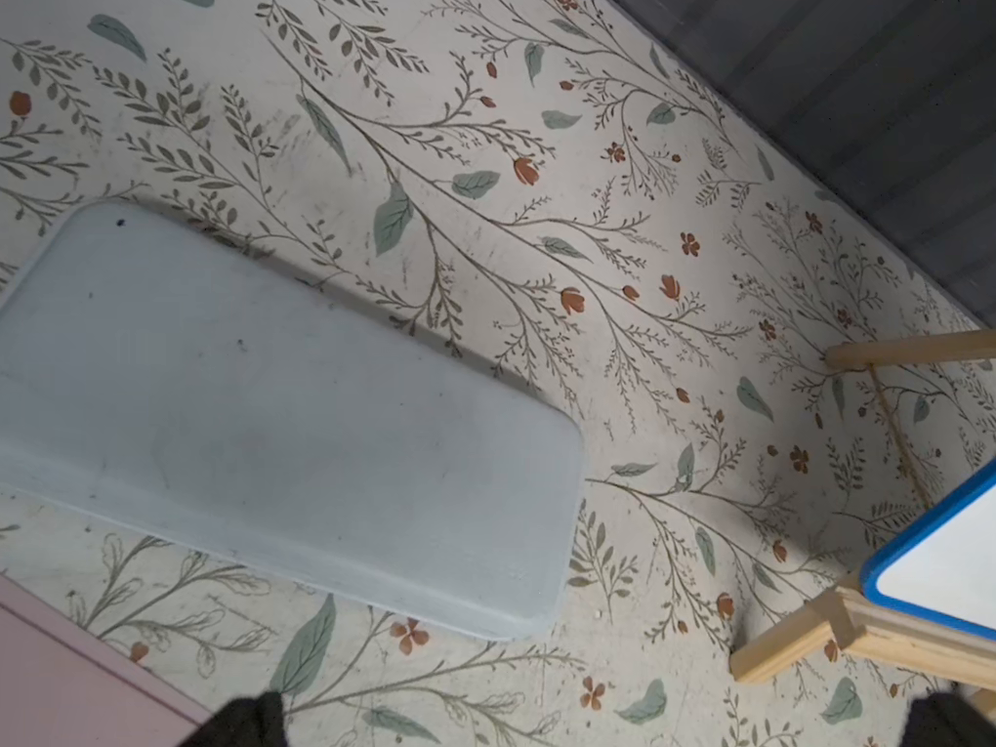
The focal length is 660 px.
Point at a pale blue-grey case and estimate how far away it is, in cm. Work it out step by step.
Pixel: (277, 419)
Opposite edges: (227, 559), (317, 278)
Size in the image = √((317 − 227)² + (559 − 278)²) = 295 px
True size ≈ 9.6 cm
Distance from the camera = focal length × true size / size in the image = 660 × 9.6 / 295 = 21.5 cm
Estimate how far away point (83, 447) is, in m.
0.190
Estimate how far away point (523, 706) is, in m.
0.261
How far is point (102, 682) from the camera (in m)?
0.195
